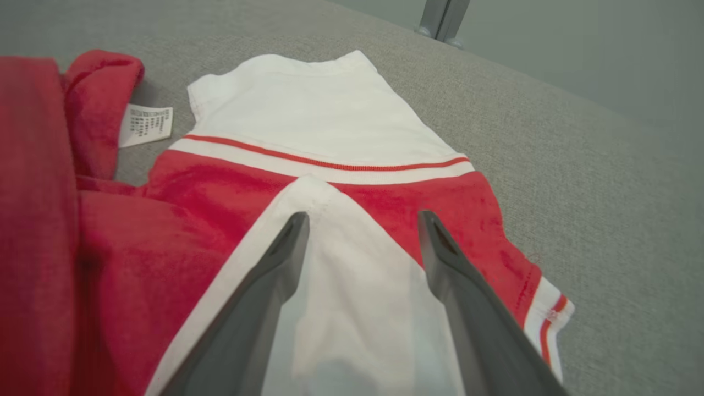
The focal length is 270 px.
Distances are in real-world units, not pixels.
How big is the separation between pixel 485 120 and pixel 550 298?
0.128 metres

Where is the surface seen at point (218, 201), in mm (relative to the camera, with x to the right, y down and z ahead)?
(-64, 2, 127)

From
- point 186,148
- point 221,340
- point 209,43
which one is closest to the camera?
point 221,340

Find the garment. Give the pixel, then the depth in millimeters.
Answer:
(307, 109), 169 millimeters

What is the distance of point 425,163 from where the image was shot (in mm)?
160

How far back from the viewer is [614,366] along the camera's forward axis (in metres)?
0.123

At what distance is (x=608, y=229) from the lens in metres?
0.162

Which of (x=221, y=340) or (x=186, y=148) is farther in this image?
(x=186, y=148)

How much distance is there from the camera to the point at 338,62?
205 mm

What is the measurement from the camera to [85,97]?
0.136 m

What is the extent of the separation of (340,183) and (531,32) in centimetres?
50.4

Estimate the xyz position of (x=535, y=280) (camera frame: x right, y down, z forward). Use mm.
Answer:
(84, 38, 124)

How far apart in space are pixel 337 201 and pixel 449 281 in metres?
0.056

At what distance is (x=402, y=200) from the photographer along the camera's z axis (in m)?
0.143

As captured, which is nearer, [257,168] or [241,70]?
[257,168]

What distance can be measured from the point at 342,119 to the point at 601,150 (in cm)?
19.9

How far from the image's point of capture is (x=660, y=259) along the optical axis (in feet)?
0.515

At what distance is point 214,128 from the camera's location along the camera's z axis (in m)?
0.145
